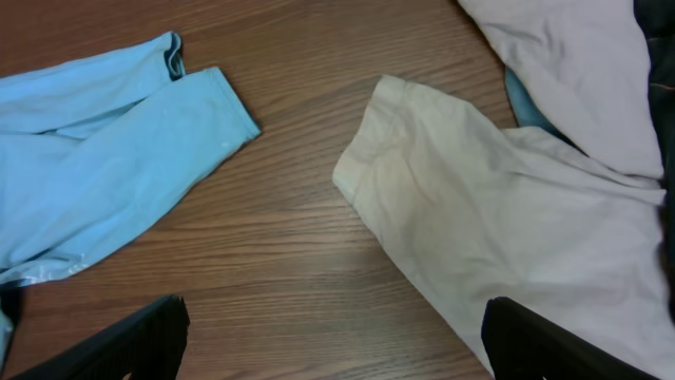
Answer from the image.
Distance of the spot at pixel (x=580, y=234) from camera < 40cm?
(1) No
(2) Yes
(2) Yes

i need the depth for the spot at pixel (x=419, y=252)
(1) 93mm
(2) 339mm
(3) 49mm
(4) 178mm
(2) 339mm

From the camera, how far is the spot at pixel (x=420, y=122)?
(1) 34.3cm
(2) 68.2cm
(1) 34.3cm

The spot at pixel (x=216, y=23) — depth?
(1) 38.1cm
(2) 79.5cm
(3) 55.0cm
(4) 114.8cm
(1) 38.1cm

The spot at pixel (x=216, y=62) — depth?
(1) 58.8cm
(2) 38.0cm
(2) 38.0cm

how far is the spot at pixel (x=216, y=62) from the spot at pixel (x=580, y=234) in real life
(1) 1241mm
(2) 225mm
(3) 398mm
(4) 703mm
(3) 398mm

